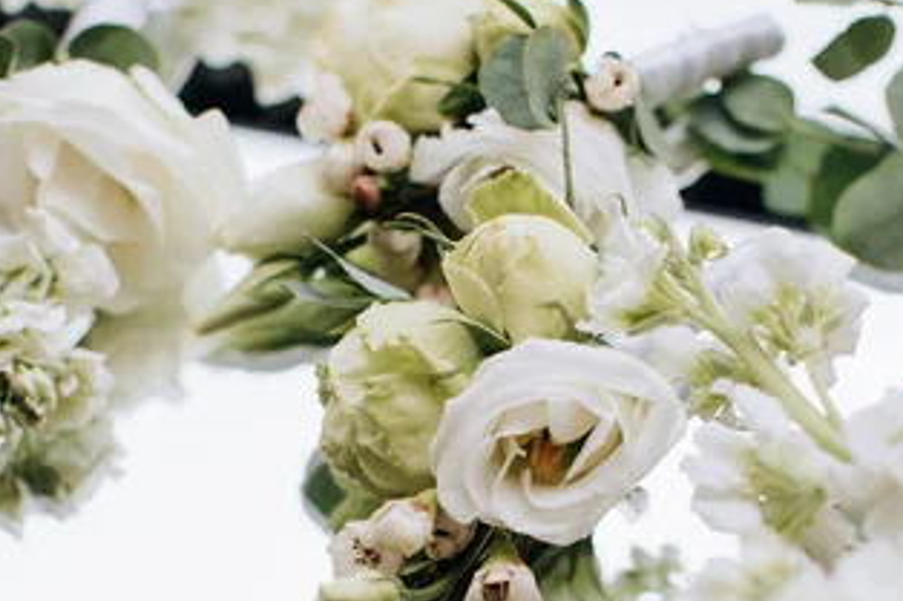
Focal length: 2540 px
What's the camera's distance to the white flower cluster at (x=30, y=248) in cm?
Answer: 59.3 cm
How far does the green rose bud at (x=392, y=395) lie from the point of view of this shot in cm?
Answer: 53.1 cm
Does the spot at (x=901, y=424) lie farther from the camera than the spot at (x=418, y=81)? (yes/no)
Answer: no
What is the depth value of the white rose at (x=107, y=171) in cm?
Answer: 59.6 cm
